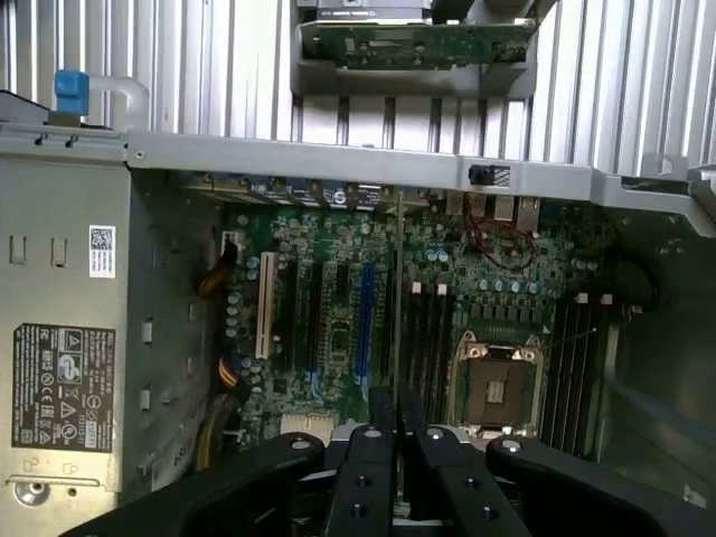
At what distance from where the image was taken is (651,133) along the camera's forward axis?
378 millimetres

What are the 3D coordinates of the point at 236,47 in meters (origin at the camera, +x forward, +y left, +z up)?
(0.365, 0.101, 0.189)

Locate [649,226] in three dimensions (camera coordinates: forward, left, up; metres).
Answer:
(0.275, -0.185, 0.030)

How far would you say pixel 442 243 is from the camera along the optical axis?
363 millimetres

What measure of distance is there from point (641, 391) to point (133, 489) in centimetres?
35.3

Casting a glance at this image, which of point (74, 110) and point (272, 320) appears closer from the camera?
point (74, 110)

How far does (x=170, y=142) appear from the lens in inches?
8.12

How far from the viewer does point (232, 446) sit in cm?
37.4

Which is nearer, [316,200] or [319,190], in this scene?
[319,190]

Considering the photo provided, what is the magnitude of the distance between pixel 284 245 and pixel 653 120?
1.101 feet

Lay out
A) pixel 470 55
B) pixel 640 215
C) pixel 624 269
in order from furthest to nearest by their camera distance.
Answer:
pixel 624 269 > pixel 470 55 > pixel 640 215

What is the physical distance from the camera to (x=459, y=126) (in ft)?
1.23

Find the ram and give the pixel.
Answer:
(399, 292)

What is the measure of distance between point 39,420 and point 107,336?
56 mm

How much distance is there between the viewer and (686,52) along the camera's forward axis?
376mm

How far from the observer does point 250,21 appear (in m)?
0.36

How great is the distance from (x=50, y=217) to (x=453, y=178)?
0.642ft

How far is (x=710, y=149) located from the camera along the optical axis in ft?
1.25
